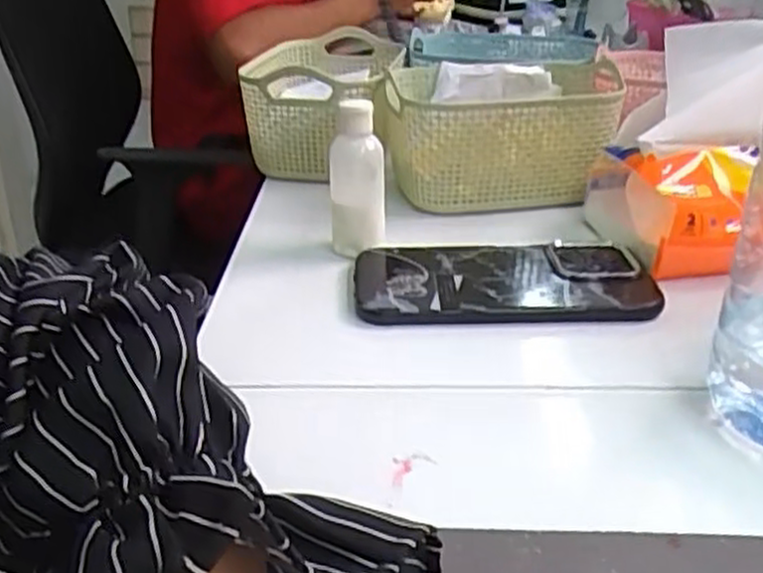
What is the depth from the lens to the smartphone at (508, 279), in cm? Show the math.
Opposite edges: (353, 289), (657, 283)
Actual size across the view ~ 18.0 cm
Size in pixels = sqrt((657 - 353)**2 + (289 - 283)**2) = 304 px
Focal length ~ 780 px
Depth = focal length * actual size / size in pixels = 780 * 18.0 / 304 = 46.2 cm
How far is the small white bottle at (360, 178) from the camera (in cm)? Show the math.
Opposite edges: (355, 98), (354, 258)
Actual size across the view ~ 10.0 cm
Size in pixels = sqrt((355 - 354)**2 + (258 - 98)**2) = 160 px
Depth = focal length * actual size / size in pixels = 780 * 10.0 / 160 = 48.8 cm
